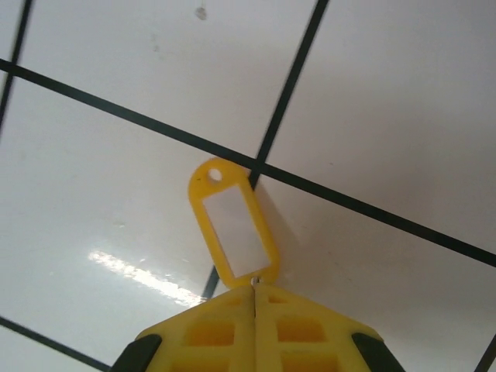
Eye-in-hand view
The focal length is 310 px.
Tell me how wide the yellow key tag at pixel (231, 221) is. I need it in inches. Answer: It measures about 0.9 in.
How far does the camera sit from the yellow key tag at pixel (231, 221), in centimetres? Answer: Close to 11.0 cm.
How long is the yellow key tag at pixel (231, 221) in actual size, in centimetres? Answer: I'd guess 4.5 cm.
